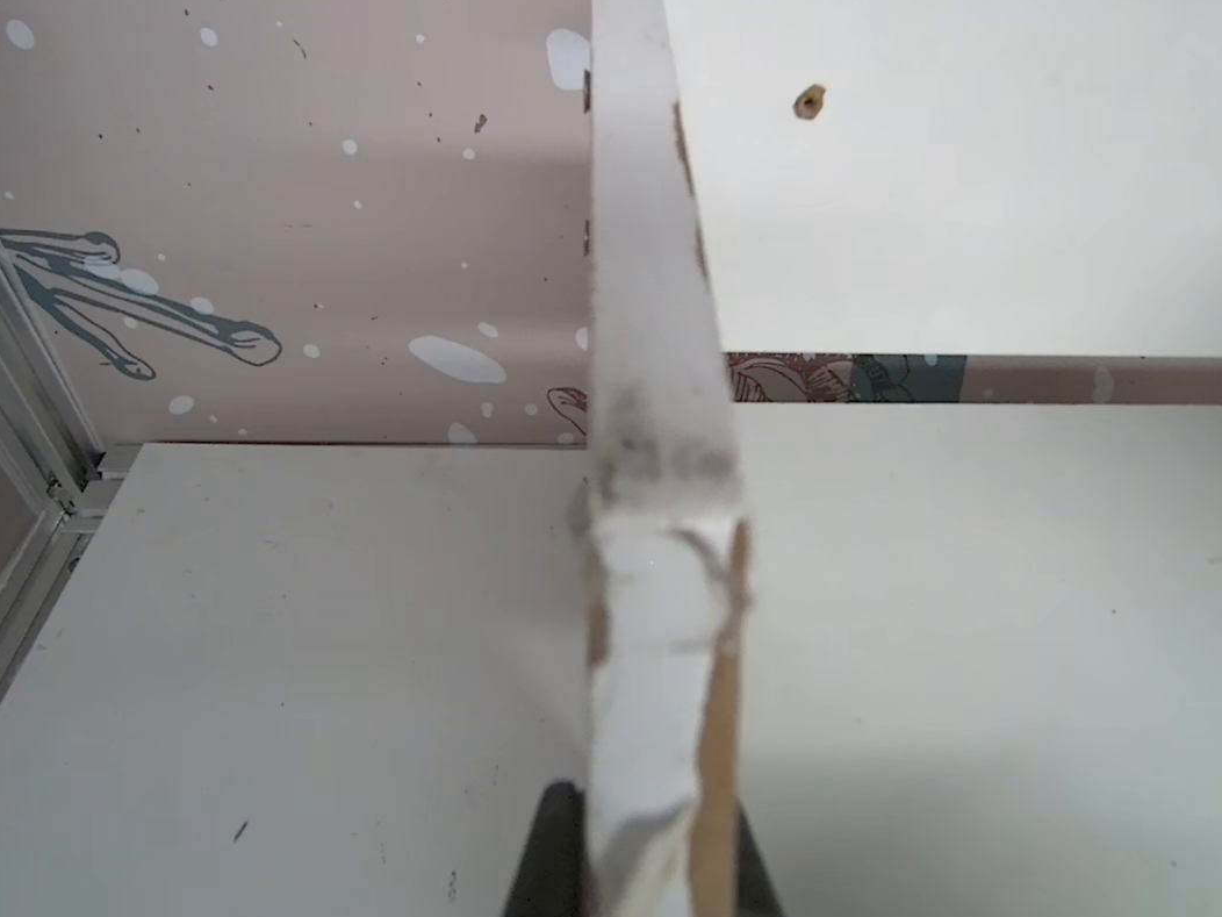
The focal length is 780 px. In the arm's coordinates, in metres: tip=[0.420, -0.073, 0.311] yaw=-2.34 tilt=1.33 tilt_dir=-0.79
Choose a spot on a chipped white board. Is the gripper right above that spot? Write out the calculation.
Chipped white board: pixel (1102, 159)
Going straight down, the gripper lands at: (653, 822)
Gap right in the image ≈ 0.086 m
Gap up in the image ≈ 0.104 m
Image right, in the arm's axes = (cos(yaw), sin(yaw)) = (cos(-2.34), sin(-2.34)) = (-0.696, -0.718)
Image up, in the arm's axes = (-sin(yaw), cos(yaw)) = (0.718, -0.696)
Move = gap right × image right + gap up × image up = 0.086 × (-0.696, -0.718) + 0.104 × (0.718, -0.696) = (0.015, -0.134) m
Goal = tip + move = (0.420, -0.073) + (0.015, -0.134) = (0.435, -0.207) m
Distance to move = √(0.015² + (-0.134)²) = 0.135 m
Lined up (within 0.02 m)? 0.135 ≥ 0.02, so no
